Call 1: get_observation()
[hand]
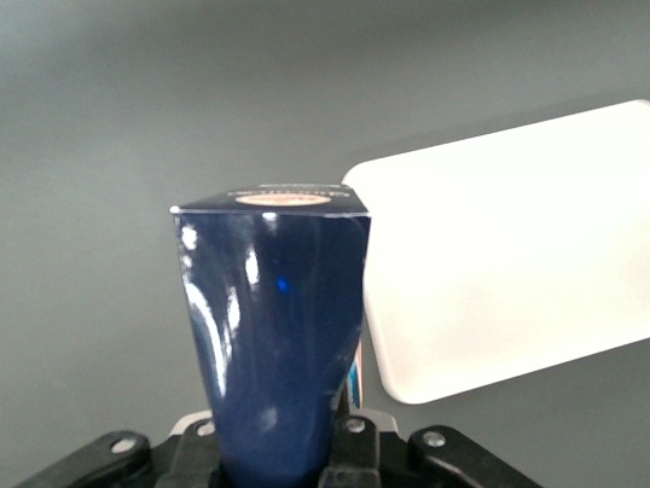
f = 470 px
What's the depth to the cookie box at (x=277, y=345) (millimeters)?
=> About 98 mm.
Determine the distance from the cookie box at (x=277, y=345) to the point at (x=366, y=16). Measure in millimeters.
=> About 479 mm.
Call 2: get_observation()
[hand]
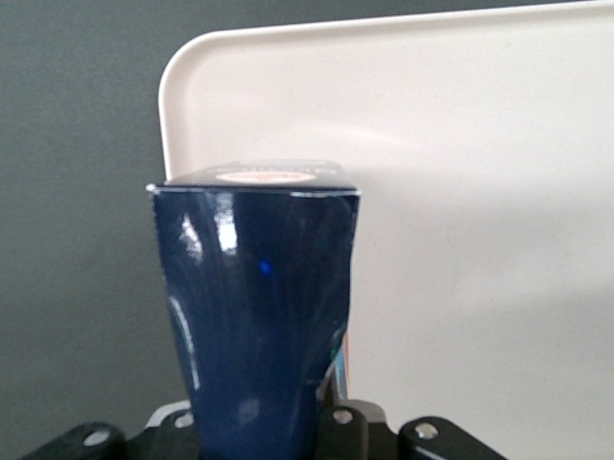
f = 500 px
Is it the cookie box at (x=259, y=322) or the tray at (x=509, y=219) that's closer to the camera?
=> The cookie box.
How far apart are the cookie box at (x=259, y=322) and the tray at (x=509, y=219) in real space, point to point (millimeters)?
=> About 207 mm.
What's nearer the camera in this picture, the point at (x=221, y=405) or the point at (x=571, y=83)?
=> The point at (x=221, y=405).
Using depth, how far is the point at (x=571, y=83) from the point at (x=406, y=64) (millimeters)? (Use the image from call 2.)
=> About 85 mm.
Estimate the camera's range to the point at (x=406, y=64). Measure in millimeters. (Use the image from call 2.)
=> About 253 mm.
